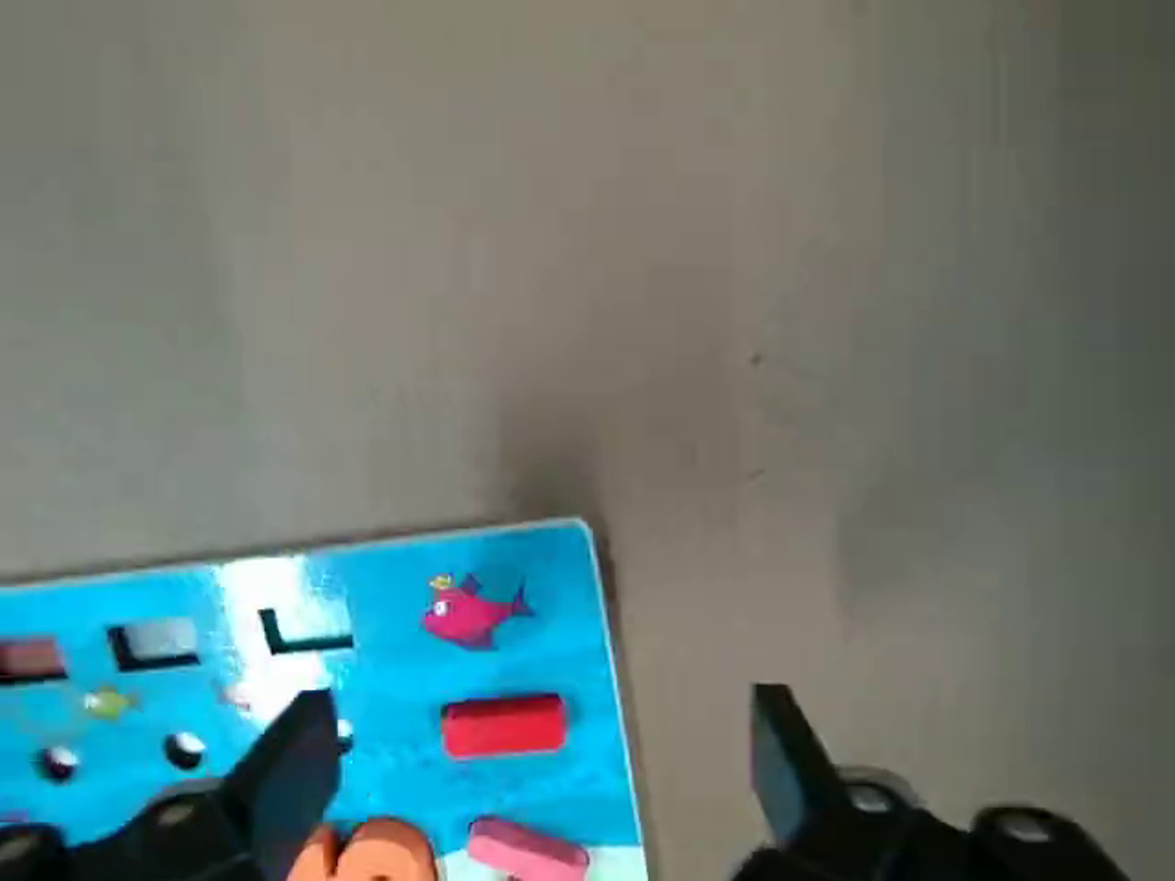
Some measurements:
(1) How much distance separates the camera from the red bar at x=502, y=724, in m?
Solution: 0.185 m.
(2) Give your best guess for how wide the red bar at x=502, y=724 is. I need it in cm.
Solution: 1.5 cm.
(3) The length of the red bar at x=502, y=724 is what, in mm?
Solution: 33 mm.
